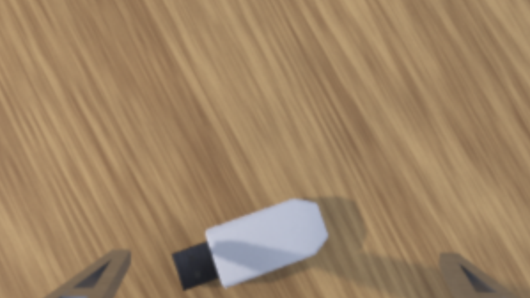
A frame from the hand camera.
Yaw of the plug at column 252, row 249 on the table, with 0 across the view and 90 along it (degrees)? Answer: 19°.
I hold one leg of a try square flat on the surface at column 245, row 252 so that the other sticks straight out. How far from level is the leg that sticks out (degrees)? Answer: 90°.
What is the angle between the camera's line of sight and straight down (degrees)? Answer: 7°.
